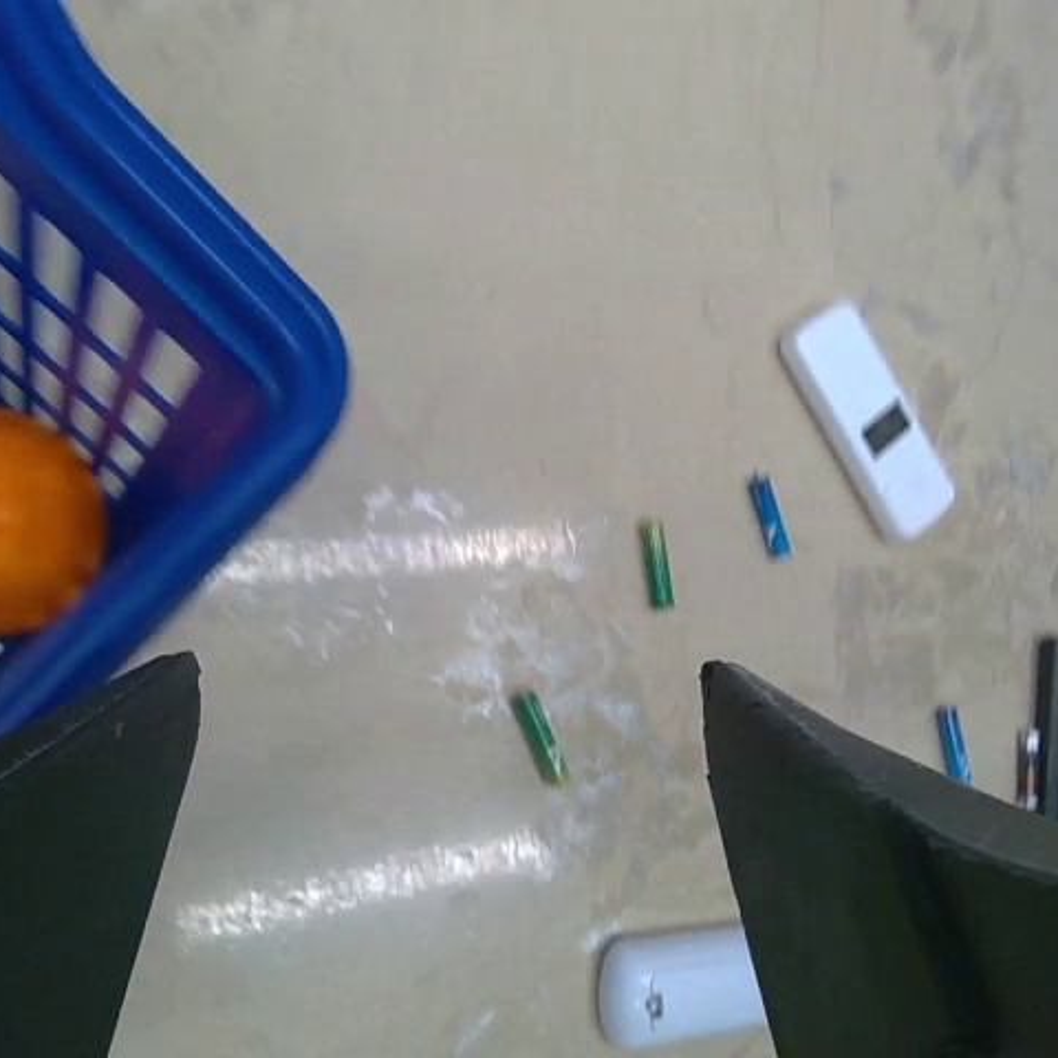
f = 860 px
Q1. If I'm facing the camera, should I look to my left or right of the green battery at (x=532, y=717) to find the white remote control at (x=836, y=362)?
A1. Left.

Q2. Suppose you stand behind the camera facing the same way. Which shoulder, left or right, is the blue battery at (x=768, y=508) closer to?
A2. Right.

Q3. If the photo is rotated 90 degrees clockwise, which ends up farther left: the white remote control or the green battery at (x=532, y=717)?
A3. The green battery.

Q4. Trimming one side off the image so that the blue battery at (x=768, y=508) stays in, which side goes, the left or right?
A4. Left.

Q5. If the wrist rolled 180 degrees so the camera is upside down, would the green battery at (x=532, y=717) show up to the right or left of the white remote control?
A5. Right.

